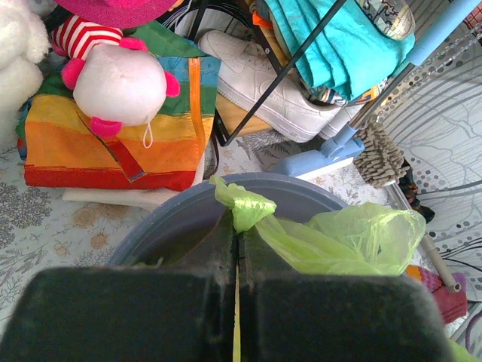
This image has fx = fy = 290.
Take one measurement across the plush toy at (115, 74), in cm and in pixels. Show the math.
Actual size ≈ 13.0 cm
Endpoints: (80, 107), (146, 48)
Apparent size = √((146 − 80)² + (107 − 48)²) = 89 px
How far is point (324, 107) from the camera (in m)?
0.515
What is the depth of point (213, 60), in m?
0.501
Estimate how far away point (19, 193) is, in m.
0.381
